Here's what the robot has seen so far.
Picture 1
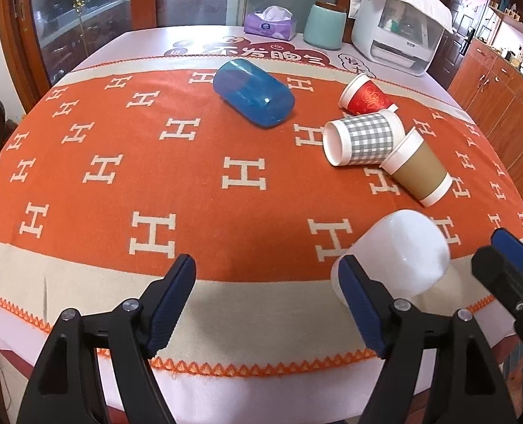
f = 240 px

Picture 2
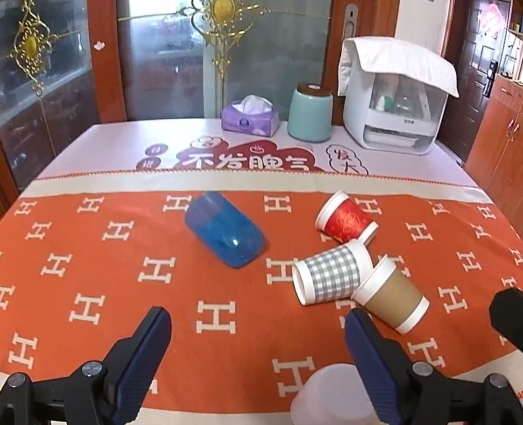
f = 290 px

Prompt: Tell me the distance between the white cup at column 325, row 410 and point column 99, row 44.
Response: 954 millimeters.

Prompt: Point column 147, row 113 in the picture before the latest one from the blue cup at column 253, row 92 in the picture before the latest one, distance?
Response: 162 millimeters.

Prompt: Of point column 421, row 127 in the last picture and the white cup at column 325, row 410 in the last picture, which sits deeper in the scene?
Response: Point column 421, row 127 in the last picture.

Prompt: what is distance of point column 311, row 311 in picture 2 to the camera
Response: 343 millimeters.

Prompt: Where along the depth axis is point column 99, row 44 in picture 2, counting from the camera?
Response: 640 millimeters.

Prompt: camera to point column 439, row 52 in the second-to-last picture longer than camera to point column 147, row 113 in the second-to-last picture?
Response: Yes.

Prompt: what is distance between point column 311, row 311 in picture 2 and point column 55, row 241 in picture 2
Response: 427 millimeters.

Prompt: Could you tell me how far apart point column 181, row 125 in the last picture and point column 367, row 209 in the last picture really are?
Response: 553 millimeters.

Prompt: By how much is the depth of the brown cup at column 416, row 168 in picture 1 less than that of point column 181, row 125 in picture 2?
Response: 541 millimeters.

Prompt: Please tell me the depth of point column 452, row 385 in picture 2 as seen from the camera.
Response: 62 millimeters.

